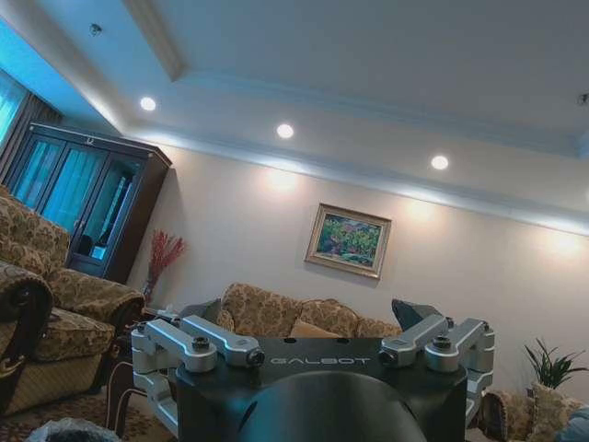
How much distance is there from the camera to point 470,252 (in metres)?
3.711

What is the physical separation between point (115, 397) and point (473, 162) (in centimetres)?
334.4

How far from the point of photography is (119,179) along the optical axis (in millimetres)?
3829

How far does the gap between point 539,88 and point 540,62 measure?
266 mm

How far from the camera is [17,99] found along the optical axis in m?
3.934

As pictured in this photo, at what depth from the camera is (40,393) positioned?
176.7cm

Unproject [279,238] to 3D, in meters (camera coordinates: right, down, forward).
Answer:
(-0.122, 0.162, 3.891)

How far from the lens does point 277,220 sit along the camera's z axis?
395.0 cm

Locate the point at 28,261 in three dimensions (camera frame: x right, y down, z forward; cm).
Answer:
(-153.3, 21.7, 208.2)

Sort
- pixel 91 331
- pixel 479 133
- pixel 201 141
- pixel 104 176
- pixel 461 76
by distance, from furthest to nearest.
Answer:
pixel 201 141 → pixel 104 176 → pixel 479 133 → pixel 461 76 → pixel 91 331

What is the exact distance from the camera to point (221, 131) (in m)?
4.102

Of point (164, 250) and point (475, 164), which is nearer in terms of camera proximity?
point (475, 164)

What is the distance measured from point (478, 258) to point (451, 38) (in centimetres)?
229.1

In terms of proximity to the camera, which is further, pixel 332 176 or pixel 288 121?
pixel 332 176

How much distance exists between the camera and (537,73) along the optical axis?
2324 millimetres

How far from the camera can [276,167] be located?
13.527ft

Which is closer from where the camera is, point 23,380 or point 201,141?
point 23,380

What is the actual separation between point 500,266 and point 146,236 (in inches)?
148.23

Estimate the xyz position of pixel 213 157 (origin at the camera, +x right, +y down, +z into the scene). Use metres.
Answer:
(-0.906, -0.772, 4.212)

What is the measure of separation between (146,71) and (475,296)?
3.840 metres

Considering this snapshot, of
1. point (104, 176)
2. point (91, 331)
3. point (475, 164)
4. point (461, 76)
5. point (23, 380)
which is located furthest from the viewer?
point (104, 176)

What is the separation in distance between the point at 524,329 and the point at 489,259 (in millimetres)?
729

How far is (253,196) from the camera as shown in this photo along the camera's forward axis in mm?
4046
